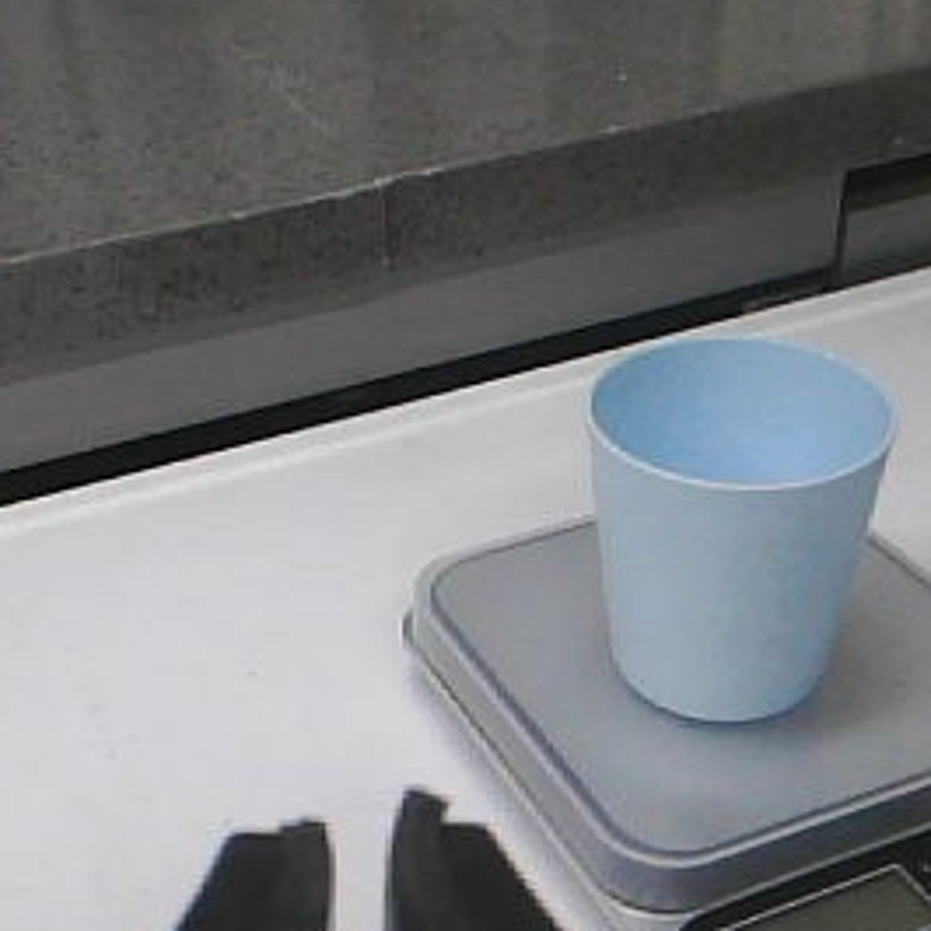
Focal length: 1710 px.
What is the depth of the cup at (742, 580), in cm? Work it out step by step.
Real size ≈ 10.1 cm
Edge pixels: (742, 337), (742, 719)
Size in the image = 719 - 337 = 382 px
Depth = focal length · real size / size in the image = 1710 · 10.1 / 382 = 45.2 cm
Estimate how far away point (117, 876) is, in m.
0.473
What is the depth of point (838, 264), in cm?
75.5
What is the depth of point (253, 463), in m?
0.652
